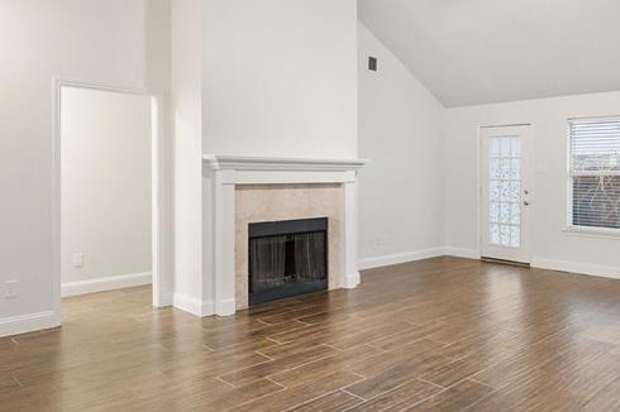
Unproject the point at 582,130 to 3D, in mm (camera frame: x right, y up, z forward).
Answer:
(3503, 964, 6749)

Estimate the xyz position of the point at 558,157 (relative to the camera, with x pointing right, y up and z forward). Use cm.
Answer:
(325, 64, 692)

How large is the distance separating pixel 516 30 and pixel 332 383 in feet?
14.9

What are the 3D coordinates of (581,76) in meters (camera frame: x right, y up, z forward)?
(3.26, 1.55, 6.28)

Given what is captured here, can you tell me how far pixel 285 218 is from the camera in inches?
225

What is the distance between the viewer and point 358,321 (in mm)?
4842

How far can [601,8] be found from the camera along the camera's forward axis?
5.17 meters

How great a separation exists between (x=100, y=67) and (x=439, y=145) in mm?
4996

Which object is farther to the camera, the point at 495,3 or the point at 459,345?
the point at 495,3

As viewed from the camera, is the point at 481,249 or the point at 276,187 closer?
the point at 276,187

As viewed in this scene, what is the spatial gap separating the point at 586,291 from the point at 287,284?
3166mm

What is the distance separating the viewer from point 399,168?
7.77 metres

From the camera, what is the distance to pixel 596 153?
6.63 m

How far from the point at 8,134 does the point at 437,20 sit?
4.60 metres

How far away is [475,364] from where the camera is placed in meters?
3.68

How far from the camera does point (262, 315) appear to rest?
17.1 feet

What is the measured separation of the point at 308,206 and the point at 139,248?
2.07 metres

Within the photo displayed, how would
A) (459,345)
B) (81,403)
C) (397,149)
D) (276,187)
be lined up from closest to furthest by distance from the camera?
1. (81,403)
2. (459,345)
3. (276,187)
4. (397,149)

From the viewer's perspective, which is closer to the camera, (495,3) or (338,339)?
(338,339)

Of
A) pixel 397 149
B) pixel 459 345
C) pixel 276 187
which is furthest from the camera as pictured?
pixel 397 149

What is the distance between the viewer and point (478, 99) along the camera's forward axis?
7684 mm

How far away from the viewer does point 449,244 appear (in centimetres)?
836

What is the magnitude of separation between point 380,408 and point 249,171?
2891 mm
